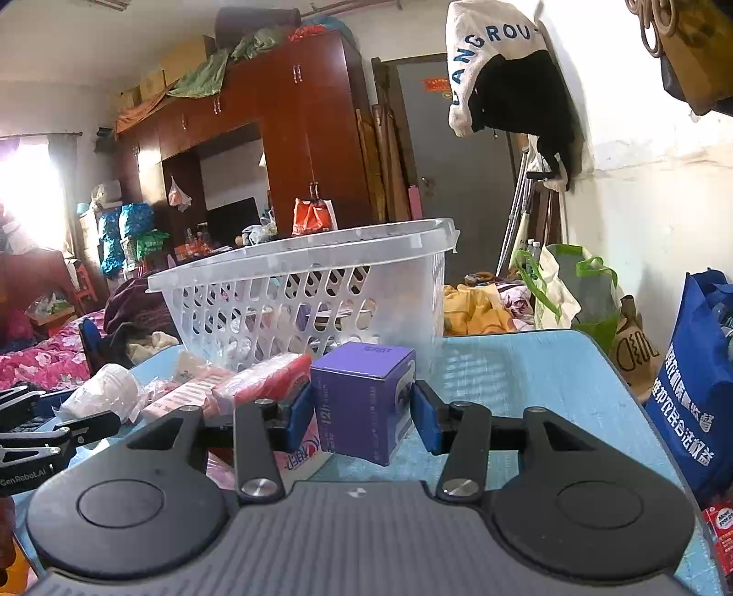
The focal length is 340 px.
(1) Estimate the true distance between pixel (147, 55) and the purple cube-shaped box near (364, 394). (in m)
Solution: About 4.16 m.
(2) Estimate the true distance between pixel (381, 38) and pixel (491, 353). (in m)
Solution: About 3.17 m.
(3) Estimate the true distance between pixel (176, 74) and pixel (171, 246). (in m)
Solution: About 1.76 m.
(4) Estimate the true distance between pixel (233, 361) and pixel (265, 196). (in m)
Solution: About 3.04 m.
